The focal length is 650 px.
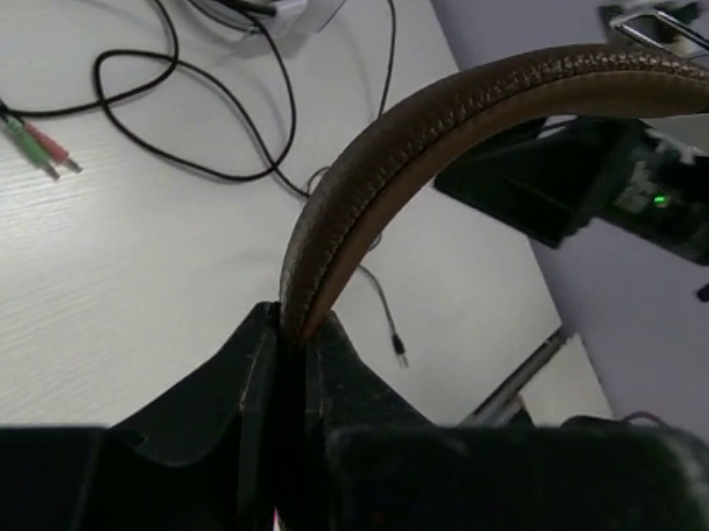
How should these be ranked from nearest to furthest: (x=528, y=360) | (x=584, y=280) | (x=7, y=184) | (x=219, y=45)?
1. (x=7, y=184)
2. (x=219, y=45)
3. (x=528, y=360)
4. (x=584, y=280)

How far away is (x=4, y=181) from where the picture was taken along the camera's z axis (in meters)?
0.402

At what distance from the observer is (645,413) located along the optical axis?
88.7 centimetres

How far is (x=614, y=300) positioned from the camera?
0.861m

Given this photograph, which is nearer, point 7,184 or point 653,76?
point 653,76

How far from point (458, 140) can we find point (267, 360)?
2.09 inches

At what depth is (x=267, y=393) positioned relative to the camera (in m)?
0.101

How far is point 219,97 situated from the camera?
1.815 ft

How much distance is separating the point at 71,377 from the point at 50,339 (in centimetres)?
2.8

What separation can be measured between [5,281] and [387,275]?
365 millimetres

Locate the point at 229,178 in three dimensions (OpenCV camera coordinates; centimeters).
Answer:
(-10.6, -7.3, 53.6)

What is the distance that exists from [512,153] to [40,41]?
338mm

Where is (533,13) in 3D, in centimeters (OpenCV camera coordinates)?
(22.4, -31.5, 80.6)

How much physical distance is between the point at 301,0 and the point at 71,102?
0.227 m

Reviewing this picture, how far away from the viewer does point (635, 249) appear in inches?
32.45

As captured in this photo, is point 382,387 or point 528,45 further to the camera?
point 528,45

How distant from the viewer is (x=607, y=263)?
0.852 m

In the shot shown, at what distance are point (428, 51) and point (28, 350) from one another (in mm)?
620

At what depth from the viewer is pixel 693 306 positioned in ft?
2.644

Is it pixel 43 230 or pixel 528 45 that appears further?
pixel 528 45

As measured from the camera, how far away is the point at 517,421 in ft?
2.447

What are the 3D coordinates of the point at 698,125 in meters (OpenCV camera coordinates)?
(0.078, -0.032, 0.148)

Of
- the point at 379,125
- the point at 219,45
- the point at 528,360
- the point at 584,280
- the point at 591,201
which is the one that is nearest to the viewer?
the point at 379,125
